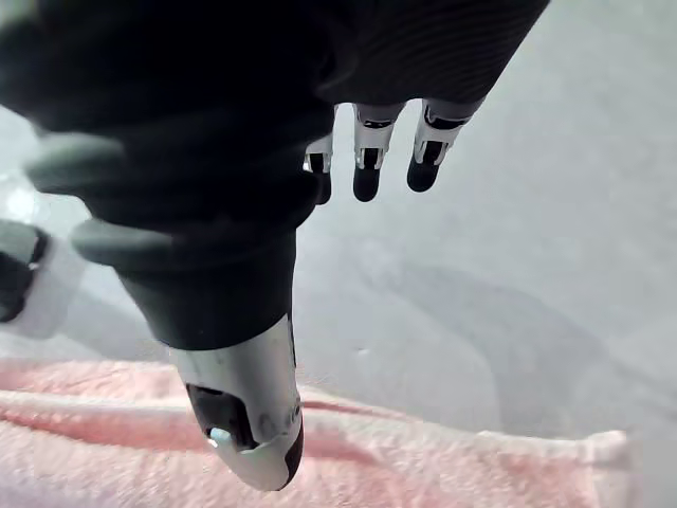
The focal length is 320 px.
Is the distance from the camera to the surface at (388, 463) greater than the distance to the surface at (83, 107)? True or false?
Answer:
true
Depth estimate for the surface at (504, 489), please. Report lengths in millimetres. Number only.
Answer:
184
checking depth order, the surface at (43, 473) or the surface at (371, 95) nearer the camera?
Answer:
surface at (371, 95)
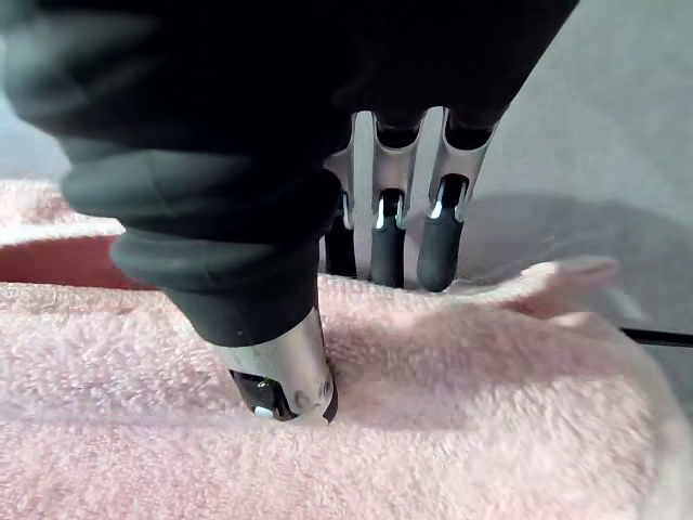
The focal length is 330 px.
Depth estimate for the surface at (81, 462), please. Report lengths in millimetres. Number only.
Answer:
121
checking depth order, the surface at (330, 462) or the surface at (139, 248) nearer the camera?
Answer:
surface at (139, 248)
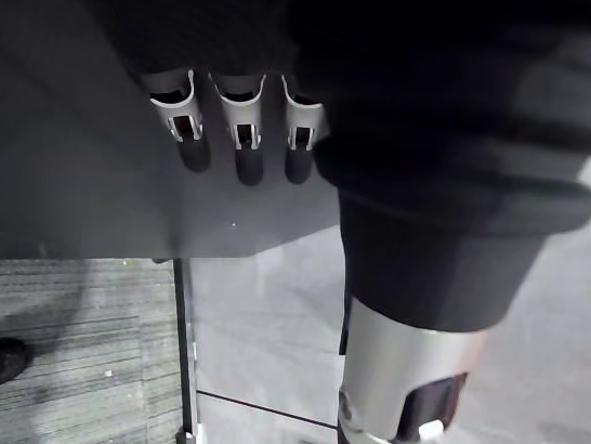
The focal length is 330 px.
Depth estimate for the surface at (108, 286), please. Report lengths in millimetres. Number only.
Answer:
632
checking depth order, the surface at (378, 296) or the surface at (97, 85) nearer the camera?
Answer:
surface at (378, 296)
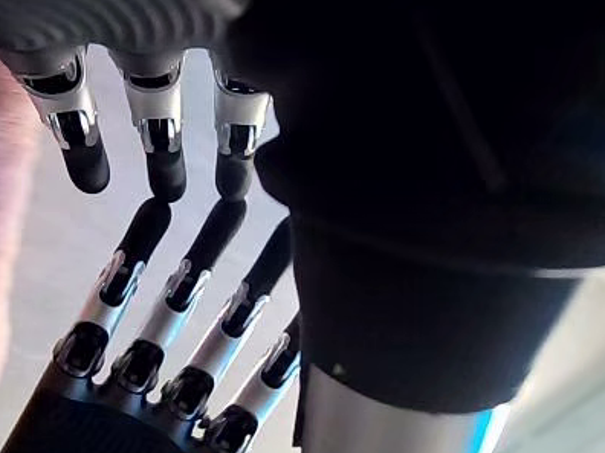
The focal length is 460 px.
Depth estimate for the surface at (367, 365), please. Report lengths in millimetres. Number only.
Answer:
62
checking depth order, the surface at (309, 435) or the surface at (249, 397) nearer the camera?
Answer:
surface at (309, 435)
